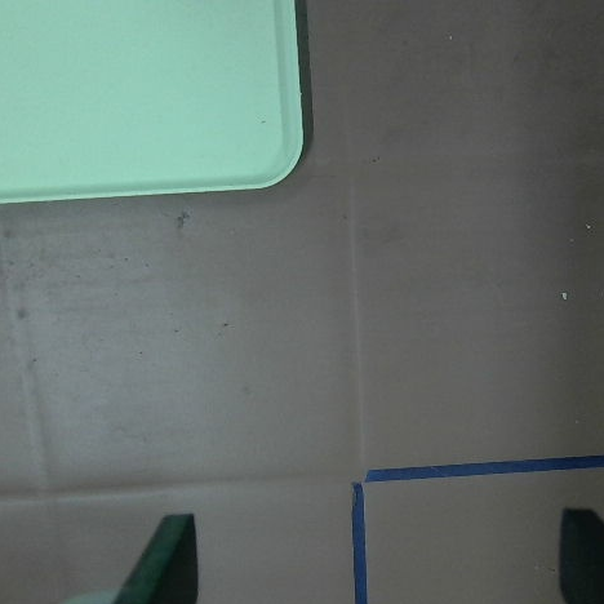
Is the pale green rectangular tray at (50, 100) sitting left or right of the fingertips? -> left
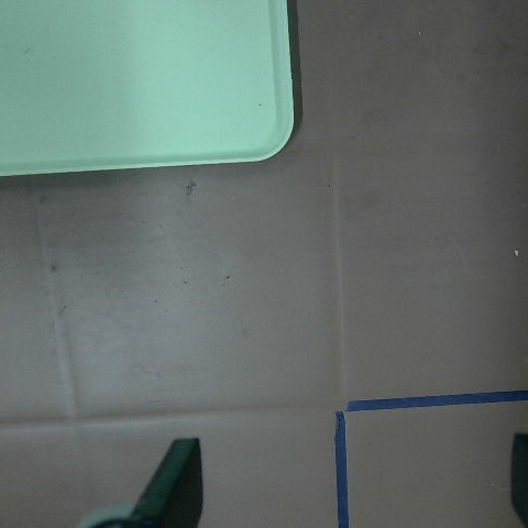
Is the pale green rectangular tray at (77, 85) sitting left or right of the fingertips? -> left
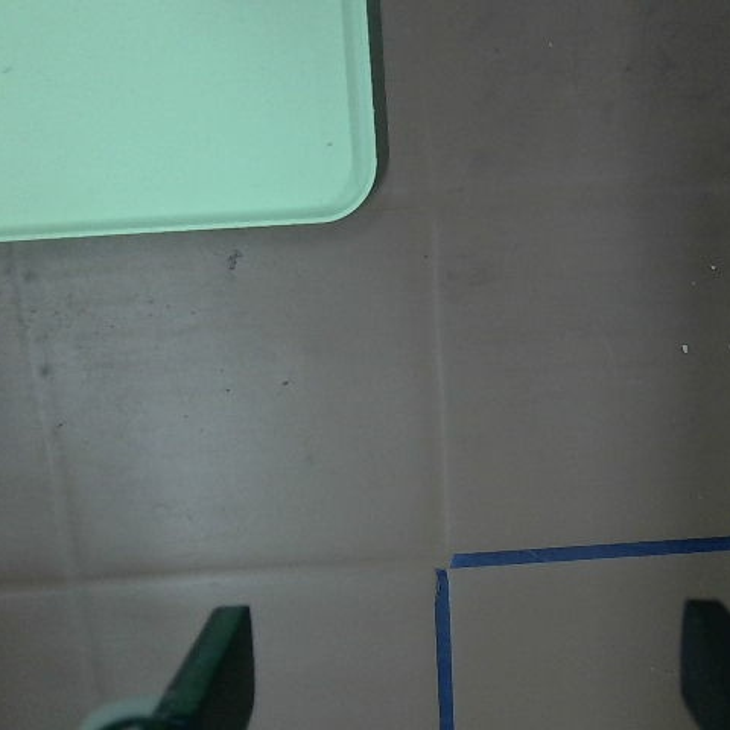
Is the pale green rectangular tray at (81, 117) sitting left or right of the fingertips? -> left
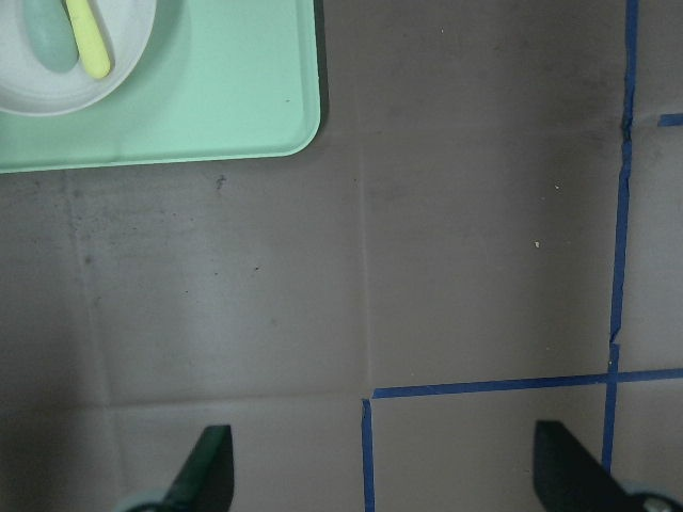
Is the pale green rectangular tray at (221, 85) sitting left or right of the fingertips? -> left
